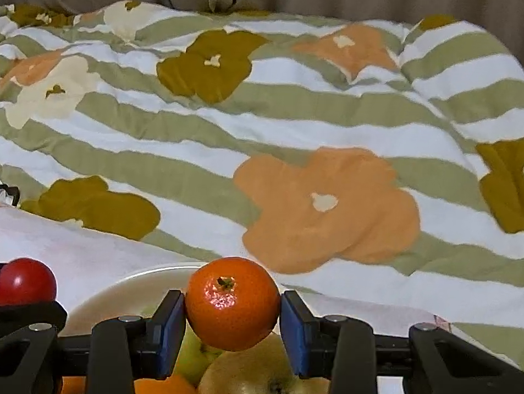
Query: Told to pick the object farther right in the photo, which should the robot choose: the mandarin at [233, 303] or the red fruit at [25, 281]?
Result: the mandarin
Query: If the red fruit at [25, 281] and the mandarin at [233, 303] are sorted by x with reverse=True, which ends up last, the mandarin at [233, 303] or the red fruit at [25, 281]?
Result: the red fruit
